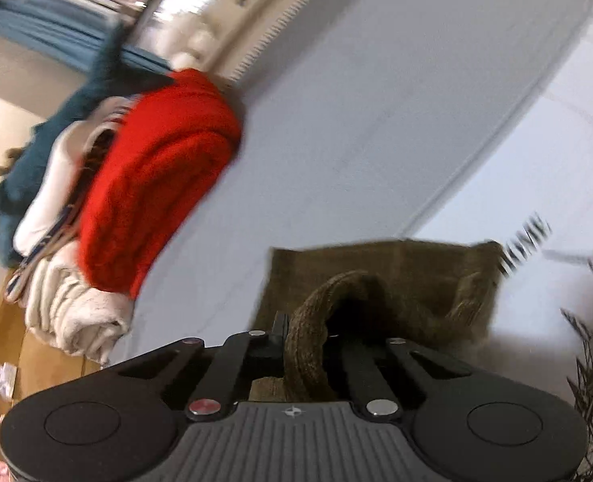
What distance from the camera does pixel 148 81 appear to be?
0.60 m

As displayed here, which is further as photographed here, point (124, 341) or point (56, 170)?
point (124, 341)

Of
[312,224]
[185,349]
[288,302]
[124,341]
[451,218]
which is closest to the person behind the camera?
[185,349]

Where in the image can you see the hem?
(308,325)

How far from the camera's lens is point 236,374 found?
0.07 metres

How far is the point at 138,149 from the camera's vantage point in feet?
1.67

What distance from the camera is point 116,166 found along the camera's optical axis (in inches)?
20.82

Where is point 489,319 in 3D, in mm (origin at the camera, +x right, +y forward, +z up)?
(105, 135, -42)

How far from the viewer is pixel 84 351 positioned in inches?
35.68

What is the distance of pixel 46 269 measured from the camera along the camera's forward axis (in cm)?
69.9

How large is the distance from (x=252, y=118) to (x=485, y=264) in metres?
0.57

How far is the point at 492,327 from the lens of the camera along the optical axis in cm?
13.7

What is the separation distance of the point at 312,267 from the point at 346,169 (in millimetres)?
114

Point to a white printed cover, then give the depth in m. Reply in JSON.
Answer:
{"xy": [537, 181], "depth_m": 0.146}

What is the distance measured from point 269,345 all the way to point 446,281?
0.11m

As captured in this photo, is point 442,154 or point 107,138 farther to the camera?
point 107,138

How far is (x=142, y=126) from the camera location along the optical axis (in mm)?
546

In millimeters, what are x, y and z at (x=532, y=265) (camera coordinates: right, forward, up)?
(138, 136, -13)

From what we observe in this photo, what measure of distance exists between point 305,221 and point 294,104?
10.06 inches
